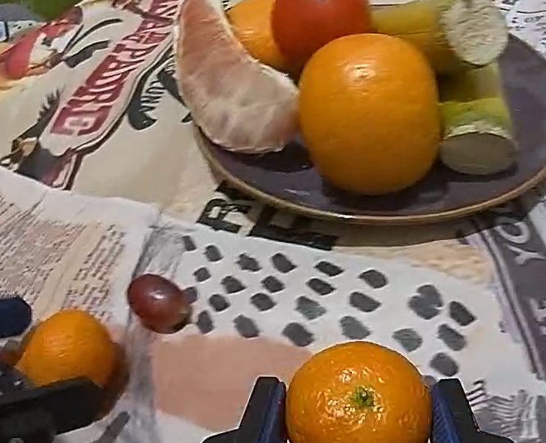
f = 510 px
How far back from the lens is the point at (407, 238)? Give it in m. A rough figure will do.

0.20

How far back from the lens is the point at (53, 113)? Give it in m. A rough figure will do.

0.33

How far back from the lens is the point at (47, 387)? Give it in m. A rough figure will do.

0.15

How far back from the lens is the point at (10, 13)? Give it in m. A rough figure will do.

0.69

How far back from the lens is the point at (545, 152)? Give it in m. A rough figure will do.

0.21

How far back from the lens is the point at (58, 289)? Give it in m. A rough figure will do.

0.23

